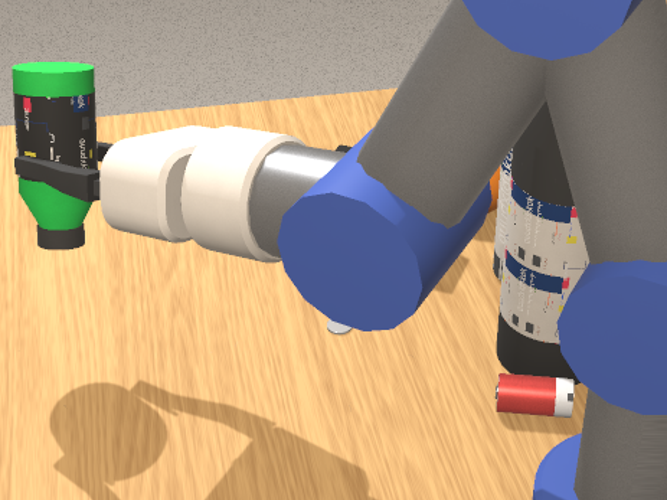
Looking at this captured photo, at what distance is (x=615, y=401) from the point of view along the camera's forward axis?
2.024 ft

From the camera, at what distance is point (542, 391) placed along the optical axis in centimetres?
79.6

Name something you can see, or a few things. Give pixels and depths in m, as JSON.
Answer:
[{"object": "battery", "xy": [535, 395], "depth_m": 0.795}, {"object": "bottle", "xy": [56, 137], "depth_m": 0.771}]

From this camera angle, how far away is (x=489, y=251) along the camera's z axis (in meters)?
0.964

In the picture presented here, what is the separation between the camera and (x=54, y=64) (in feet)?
2.613

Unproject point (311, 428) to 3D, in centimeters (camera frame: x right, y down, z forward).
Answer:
(-1.4, 11.8, 80.6)

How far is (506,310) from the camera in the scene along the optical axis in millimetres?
825

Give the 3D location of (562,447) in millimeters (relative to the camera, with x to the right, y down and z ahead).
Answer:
(140, 121, 738)

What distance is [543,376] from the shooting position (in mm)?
808

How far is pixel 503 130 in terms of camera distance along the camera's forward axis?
1.914 ft

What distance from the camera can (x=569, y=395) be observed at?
2.601ft

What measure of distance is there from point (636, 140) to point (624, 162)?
12mm
